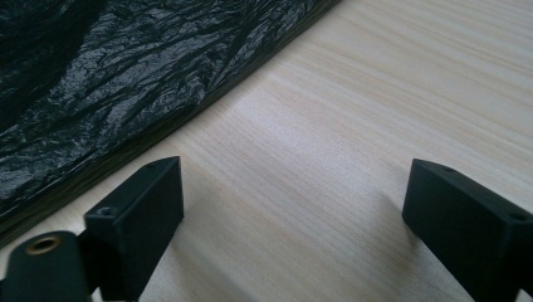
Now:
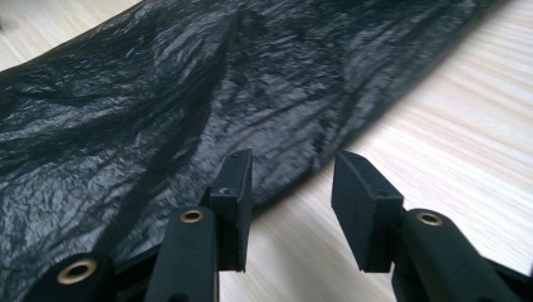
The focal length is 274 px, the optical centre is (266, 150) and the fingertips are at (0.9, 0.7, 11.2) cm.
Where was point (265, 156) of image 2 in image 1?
[143, 88]
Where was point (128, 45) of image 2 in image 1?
out of view
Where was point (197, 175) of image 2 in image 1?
[56, 107]
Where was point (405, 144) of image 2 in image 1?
[298, 76]
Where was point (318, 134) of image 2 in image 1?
[206, 65]
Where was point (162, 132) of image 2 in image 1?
[25, 70]
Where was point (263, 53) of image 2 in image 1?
out of view
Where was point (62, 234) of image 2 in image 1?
out of view
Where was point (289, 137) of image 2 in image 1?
[174, 70]
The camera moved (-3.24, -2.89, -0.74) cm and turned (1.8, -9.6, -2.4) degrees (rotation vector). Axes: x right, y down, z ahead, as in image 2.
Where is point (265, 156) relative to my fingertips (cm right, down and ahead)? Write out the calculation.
Match in image 1: (143, 88)
Lens distortion: small
Corrected for the turn = (143, 88) rotated by (-1.8, 9.6, 2.4) degrees = (198, 96)
Shift in x = 198 - 265 = -67 px
Pixels from centre = 198 - 266 = -68 px
Depth = (focal length * move right - pixels from centre * move ahead) / shift = (274 * (-3.24) - (-68) * (-0.74)) / (-67) = (-887.76 - 50.32) / (-67) = -938.08 / (-67) = 14.0 cm
Right of the camera = (x - centre x) * depth / focal length = (265 - 266) * 14.0 / 274 = -0.1 cm
Down from the camera = (y - centre y) * depth / focal length = (156 - 150) * 14.0 / 274 = 0.3 cm
Offset = (right, down, depth) - fingertips = (-0.1, 0.3, 14.0) - (0.9, 0.7, 11.2) = (-1.0, -0.4, 2.8) cm
Between the fingers? no
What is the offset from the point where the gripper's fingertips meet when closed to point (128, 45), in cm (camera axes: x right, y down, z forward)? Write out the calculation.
Match in image 1: out of view, so can't triangulate
Depth by eye: about 20.8 cm
Right of the camera = (x - centre x) * depth / focal length = (128 - 266) * 20.8 / 274 = -10.5 cm
Down from the camera = (y - centre y) * depth / focal length = (45 - 150) * 20.8 / 274 = -8.0 cm
Offset = (right, down, depth) - fingertips = (-10.5, -8.0, 20.8) - (0.9, 0.7, 11.2) = (-11.4, -8.7, 9.6) cm
Between the fingers? no
